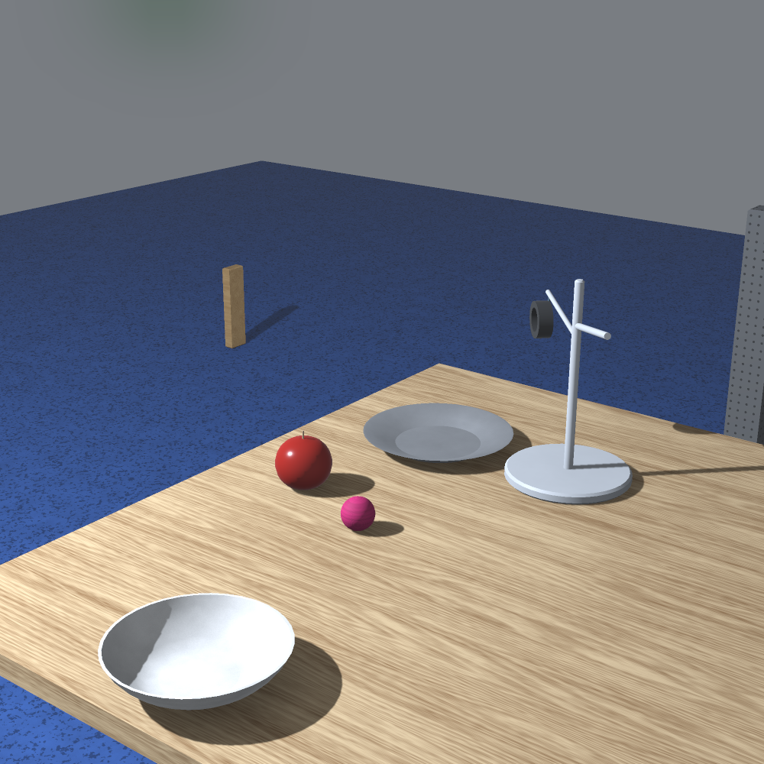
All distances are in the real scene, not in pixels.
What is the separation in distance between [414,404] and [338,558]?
16.54 inches

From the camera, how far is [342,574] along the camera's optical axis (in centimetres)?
133.9

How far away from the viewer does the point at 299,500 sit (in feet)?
4.948

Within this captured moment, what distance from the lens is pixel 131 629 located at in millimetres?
1179

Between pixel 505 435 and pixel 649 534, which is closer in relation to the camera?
pixel 649 534

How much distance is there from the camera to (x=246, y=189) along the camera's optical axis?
22.557 feet

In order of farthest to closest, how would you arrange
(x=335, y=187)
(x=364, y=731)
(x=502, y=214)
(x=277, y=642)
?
(x=335, y=187), (x=502, y=214), (x=277, y=642), (x=364, y=731)

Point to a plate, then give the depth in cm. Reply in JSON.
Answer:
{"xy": [438, 432], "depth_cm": 169.6}

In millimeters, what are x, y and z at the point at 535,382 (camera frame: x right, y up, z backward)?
(496, -1, -4036)

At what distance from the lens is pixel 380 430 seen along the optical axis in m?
1.679

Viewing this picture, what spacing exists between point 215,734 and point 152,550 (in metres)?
0.350

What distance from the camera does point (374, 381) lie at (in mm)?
4036

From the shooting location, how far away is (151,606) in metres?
1.201

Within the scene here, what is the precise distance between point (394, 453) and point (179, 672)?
0.510m

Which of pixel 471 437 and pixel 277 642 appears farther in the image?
pixel 471 437

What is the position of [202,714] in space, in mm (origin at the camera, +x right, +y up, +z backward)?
(-158, -293, -1102)

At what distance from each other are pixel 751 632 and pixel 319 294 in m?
3.827

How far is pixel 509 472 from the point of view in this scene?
61.15 inches
